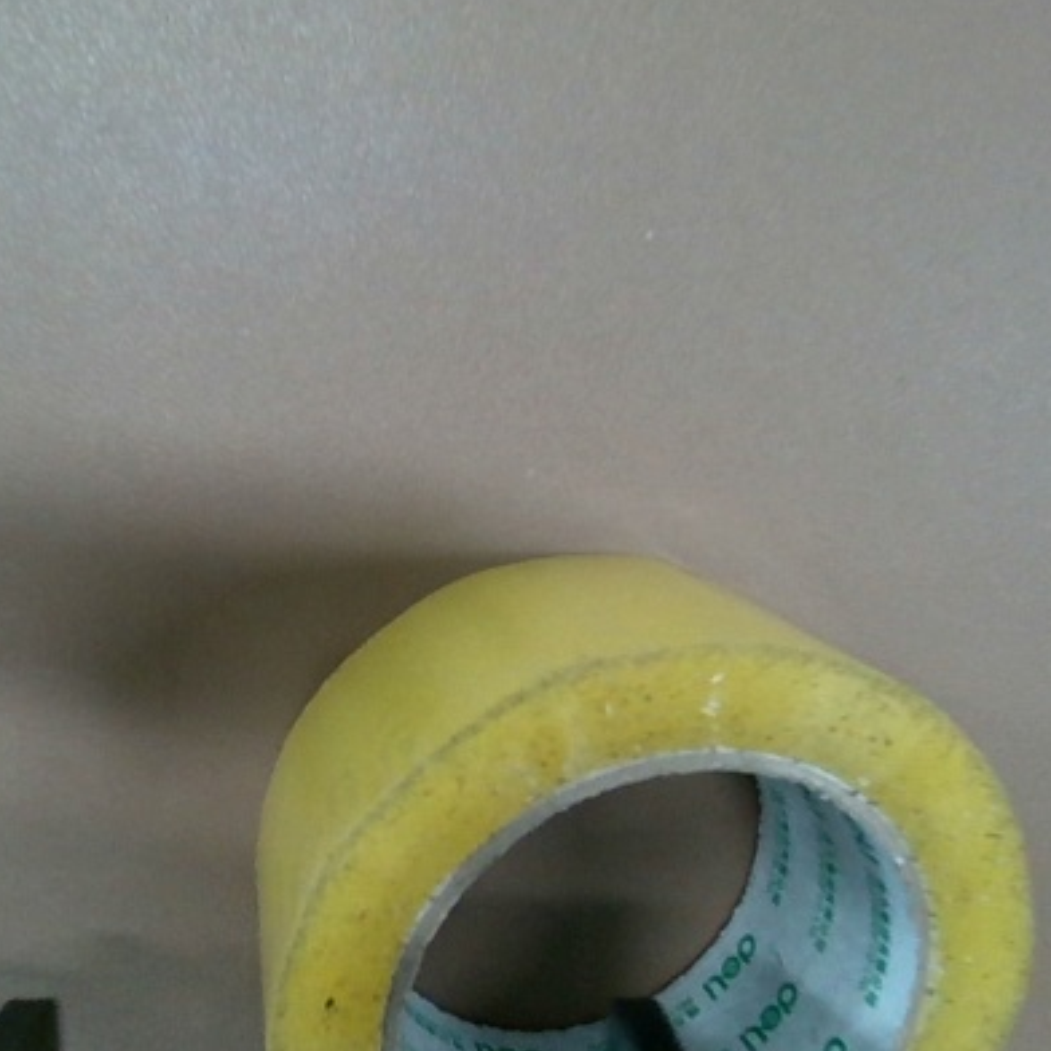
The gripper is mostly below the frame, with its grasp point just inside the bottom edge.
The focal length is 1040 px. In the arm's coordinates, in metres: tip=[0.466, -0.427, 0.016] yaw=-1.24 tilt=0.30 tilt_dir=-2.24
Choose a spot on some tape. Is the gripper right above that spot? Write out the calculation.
Tape: at (848, 1014)
Spot straight below the gripper: (334, 1032)
Gap right in the image ≈ 0.078 m
Gap up in the image ≈ 0.004 m
Image right, in the arm's axes = (cos(yaw), sin(yaw)) = (cos(-1.24), sin(-1.24)) = (0.325, -0.946)
Image up, in the arm's axes = (-sin(yaw), cos(yaw)) = (0.946, 0.325)
Move = gap right × image right + gap up × image up = 0.078 × (0.325, -0.946) + 0.004 × (0.946, 0.325) = (0.029, -0.072) m
New position = tip + move = (0.466, -0.427) + (0.029, -0.072) = (0.495, -0.499) m
Distance to move = √(0.029² + (-0.072)²) = 0.078 m
Lined up (within 0.02 m)? 0.078 ≥ 0.02, so no
